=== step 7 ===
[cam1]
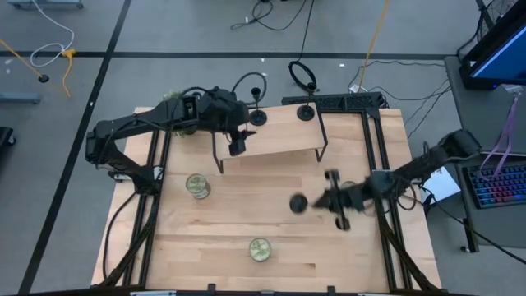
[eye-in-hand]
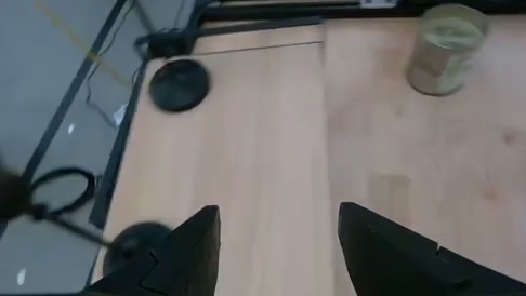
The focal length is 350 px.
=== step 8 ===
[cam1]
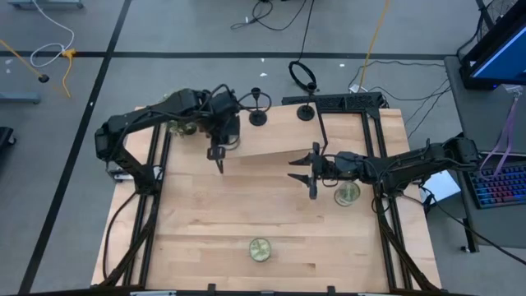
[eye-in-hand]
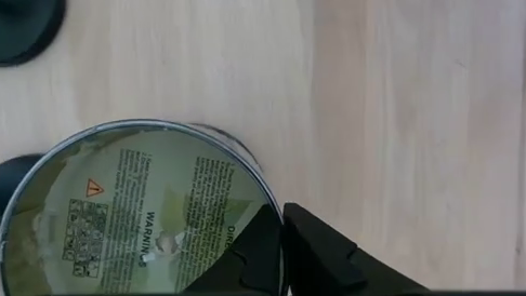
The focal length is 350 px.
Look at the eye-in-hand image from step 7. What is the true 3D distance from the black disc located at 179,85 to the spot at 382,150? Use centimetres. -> About 27.1 centimetres
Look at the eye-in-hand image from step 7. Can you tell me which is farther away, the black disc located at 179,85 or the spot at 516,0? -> The spot at 516,0
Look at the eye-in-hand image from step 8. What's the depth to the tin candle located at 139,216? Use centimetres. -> About 12.7 centimetres
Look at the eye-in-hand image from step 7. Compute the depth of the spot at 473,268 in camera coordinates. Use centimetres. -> About 6.6 centimetres
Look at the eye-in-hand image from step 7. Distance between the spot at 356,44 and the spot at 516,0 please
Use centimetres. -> About 22.9 centimetres
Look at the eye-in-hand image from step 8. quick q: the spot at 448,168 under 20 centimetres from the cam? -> No
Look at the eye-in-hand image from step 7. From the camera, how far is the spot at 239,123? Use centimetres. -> About 33.5 centimetres
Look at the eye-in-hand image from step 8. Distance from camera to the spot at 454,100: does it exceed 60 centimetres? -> No
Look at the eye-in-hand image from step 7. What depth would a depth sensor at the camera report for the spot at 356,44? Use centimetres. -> About 56.3 centimetres
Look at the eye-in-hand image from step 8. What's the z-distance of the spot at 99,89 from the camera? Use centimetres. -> About 16.9 centimetres
